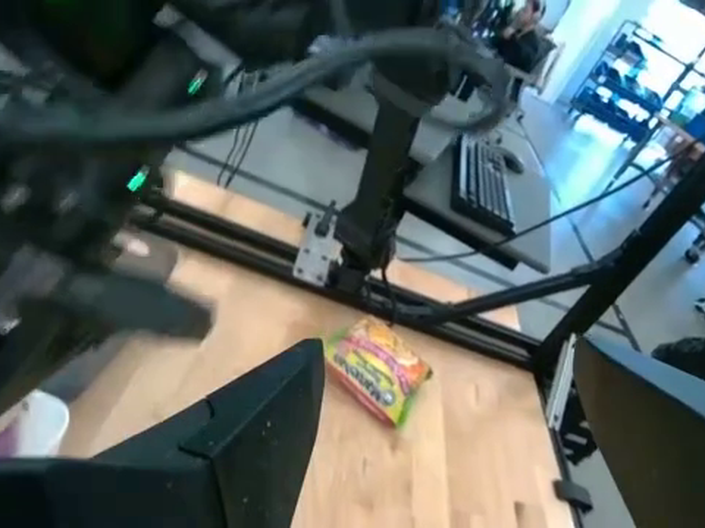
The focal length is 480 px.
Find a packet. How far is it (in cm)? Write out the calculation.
Position in the image: (379, 371)
Opposite edges: (339, 331), (411, 400)
Span in pixels = √((411 − 339)² + (400 − 331)²) = 100 px
Actual span ≈ 13.1 cm
Distance from the camera = focal length × actual span ÷ span in pixels = 480 × 13.1 ÷ 100 = 62.9 cm
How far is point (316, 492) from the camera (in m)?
0.492
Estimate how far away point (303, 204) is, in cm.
257.8
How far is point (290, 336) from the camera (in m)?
0.638
